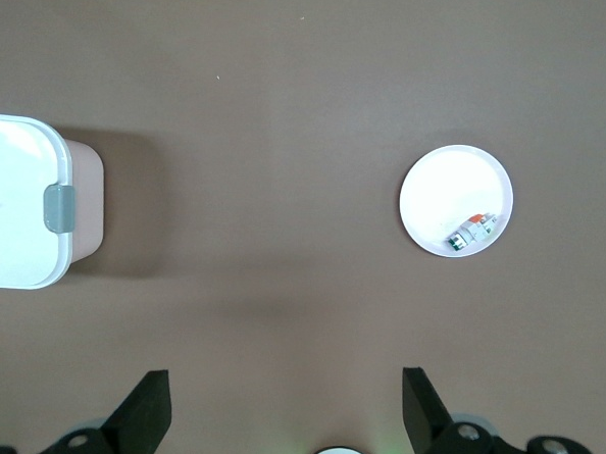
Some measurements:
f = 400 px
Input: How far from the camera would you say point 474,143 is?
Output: approx. 646 millimetres
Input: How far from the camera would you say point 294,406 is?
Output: approx. 721 millimetres
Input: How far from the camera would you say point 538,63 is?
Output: approx. 625 millimetres
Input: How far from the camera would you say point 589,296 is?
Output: approx. 663 millimetres
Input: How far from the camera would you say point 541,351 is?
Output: approx. 680 millimetres
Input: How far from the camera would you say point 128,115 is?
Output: approx. 676 millimetres
